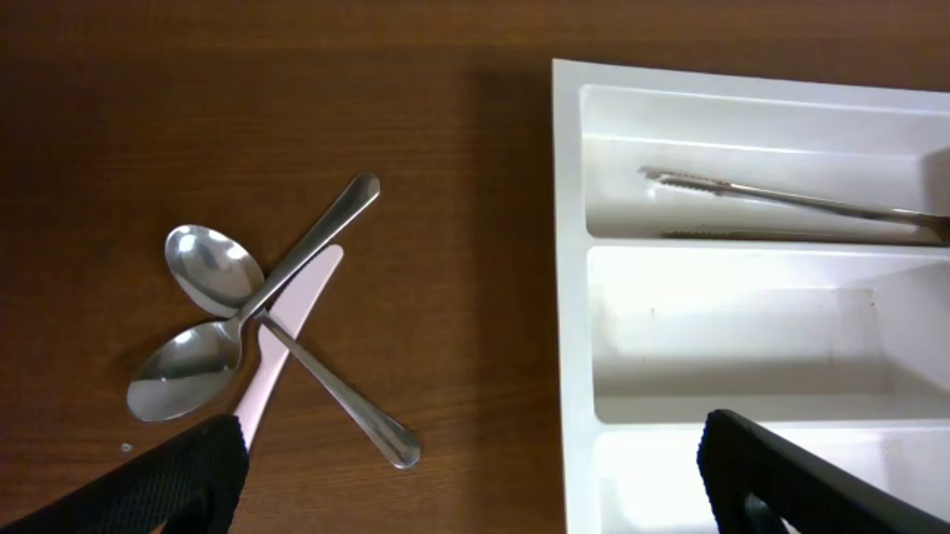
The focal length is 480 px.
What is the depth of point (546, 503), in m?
0.29
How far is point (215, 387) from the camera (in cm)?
26.8
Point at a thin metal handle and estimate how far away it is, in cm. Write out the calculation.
Position in the image: (394, 439)
Endpoints: (268, 315), (415, 461)
Size in the image = √((415 - 268)² + (461 - 315)²) = 207 px
True size ≈ 12.3 cm
Distance = focal length × true size / size in the image = 480 × 12.3 / 207 = 28.5 cm
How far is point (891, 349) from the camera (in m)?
0.33
